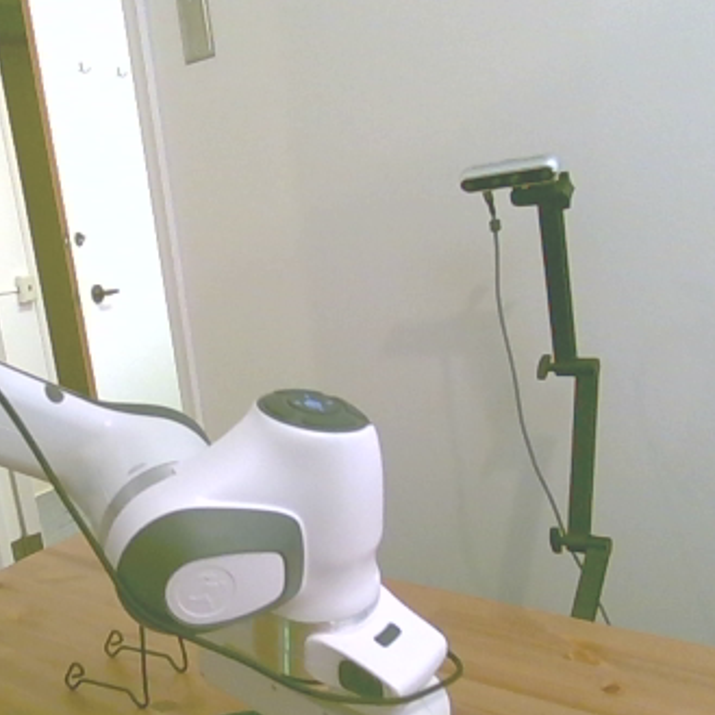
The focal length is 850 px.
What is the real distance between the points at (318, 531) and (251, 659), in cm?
16.2
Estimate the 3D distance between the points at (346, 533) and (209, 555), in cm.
8.8
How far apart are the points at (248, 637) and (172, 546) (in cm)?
17.0
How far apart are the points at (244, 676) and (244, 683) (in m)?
0.006
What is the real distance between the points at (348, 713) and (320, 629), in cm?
7.8
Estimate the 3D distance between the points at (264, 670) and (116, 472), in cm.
19.1
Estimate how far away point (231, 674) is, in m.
0.625
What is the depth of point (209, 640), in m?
0.627
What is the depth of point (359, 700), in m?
0.529
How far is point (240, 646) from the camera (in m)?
0.611
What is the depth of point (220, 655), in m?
0.625
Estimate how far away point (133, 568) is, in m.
0.462
